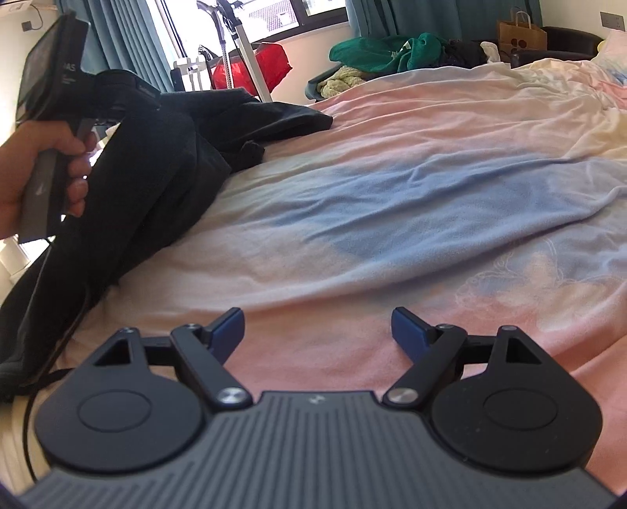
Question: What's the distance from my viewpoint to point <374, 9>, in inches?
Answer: 48.2 inches

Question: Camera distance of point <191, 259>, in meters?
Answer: 0.286 meters

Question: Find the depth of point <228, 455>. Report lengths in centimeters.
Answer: 4.0 centimeters

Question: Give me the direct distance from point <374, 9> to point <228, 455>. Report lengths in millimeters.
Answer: 1822 millimeters

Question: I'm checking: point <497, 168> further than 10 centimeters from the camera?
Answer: Yes

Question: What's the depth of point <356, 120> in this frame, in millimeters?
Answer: 481 millimeters

